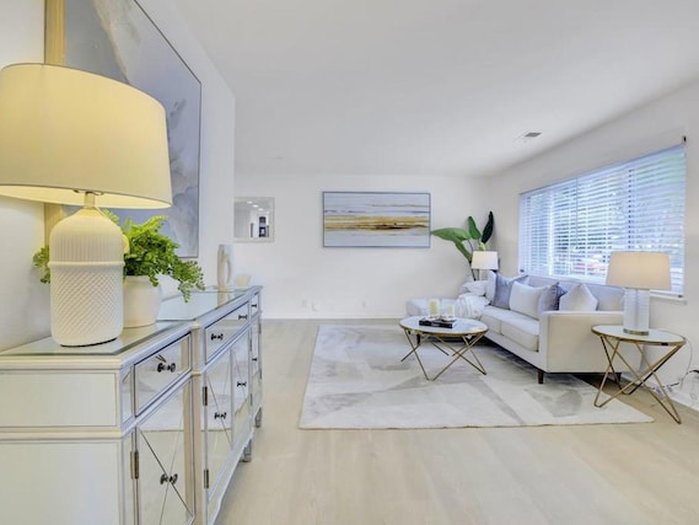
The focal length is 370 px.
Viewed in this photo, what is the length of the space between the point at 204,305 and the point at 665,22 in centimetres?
281

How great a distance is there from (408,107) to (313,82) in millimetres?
919

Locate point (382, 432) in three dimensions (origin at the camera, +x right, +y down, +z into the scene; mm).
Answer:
(207, 1063, 2325)

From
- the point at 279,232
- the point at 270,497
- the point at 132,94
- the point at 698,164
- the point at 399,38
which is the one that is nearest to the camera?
the point at 132,94

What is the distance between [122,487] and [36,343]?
0.43 m

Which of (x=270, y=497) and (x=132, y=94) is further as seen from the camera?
(x=270, y=497)

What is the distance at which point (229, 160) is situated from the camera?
2.91 metres

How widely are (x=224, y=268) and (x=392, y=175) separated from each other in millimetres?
4547

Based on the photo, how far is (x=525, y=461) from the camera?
201 cm

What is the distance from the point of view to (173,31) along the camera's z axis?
1.90m

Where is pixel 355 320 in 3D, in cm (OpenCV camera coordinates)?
(10, 93, 595)

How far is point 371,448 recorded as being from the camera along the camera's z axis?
2.14 meters

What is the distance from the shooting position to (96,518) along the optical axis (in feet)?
2.74

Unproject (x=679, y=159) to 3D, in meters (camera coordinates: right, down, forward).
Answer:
(2.57, -0.80, 2.92)

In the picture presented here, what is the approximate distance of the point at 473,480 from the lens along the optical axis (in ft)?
6.08

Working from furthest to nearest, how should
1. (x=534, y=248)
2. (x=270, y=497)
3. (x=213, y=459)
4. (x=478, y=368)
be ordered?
(x=534, y=248) → (x=478, y=368) → (x=270, y=497) → (x=213, y=459)

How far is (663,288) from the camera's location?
97.3 inches

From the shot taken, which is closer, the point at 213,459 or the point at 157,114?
the point at 157,114

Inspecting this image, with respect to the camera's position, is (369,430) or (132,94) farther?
(369,430)

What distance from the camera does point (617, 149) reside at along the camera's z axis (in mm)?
3511

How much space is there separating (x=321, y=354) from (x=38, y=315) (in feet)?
10.2

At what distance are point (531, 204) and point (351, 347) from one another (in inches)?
126

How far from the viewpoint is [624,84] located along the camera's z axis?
2778mm
